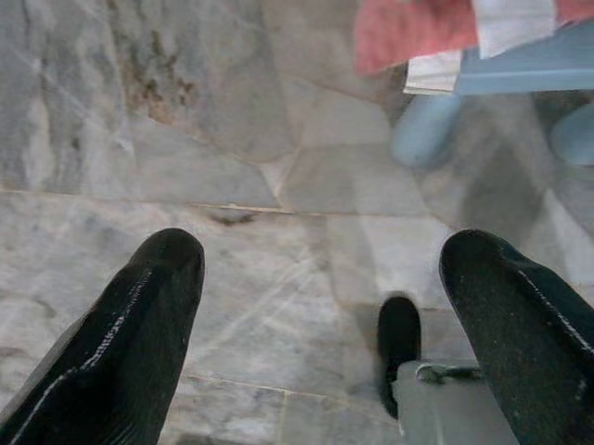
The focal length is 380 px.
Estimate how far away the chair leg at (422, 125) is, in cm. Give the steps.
Actual size ~ 7.7 cm
Edges: (401, 116), (447, 137)
Size in pixels = sqrt((447 - 401)**2 + (137 - 116)**2) = 51 px
Distance = focal length * actual size / size in pixels = 380 * 7.7 / 51 = 57.4 cm
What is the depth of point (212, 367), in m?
0.705
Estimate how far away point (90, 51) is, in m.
0.815
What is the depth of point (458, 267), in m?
0.097
